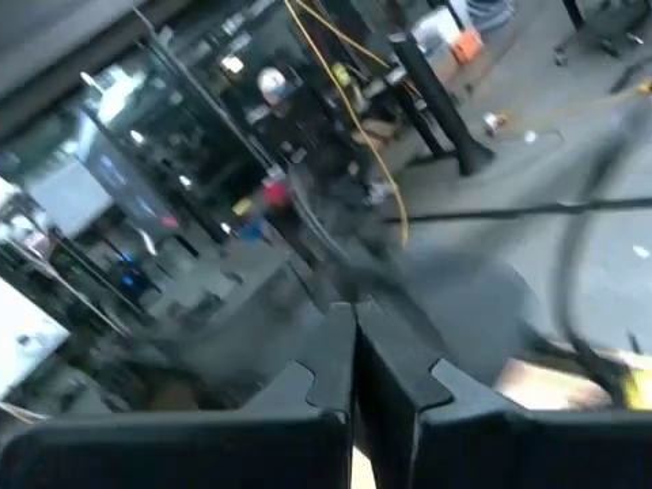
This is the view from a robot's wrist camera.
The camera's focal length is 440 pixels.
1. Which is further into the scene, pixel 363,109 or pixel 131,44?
pixel 131,44
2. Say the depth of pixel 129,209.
1.22 m
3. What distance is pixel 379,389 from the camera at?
0.08 m
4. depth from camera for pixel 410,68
2.89 m
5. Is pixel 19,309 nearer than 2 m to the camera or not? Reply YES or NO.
NO
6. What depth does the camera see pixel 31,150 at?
3.25 m
